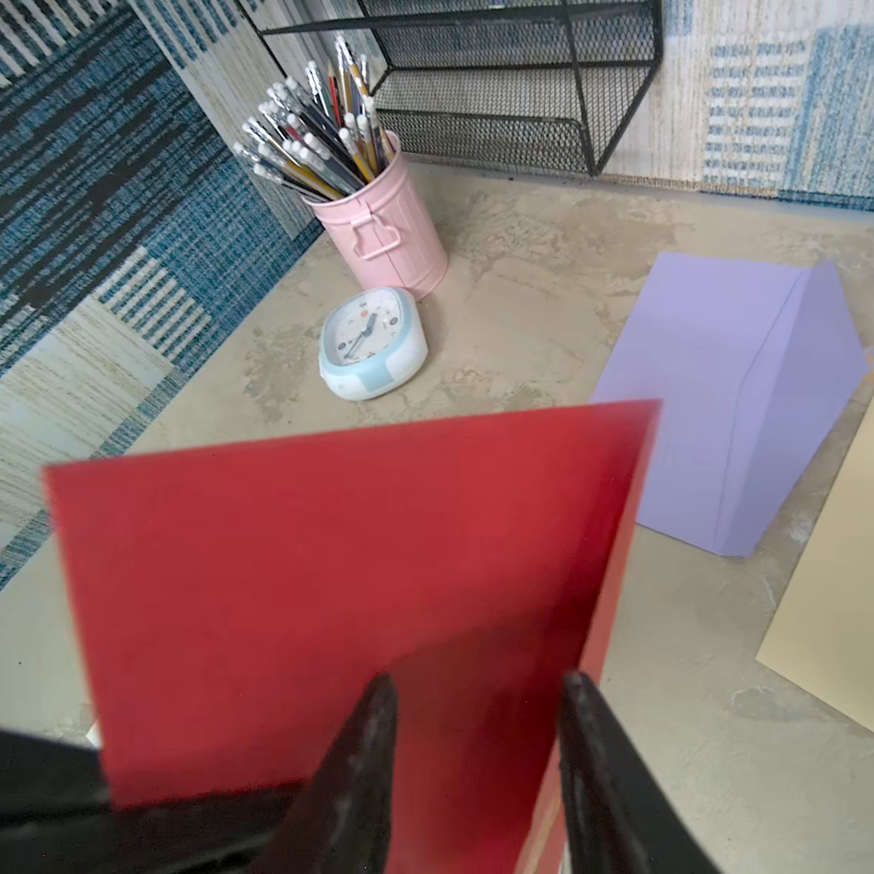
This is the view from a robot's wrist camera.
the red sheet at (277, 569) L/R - left
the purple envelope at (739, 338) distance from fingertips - 0.34 metres
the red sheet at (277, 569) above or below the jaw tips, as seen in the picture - above
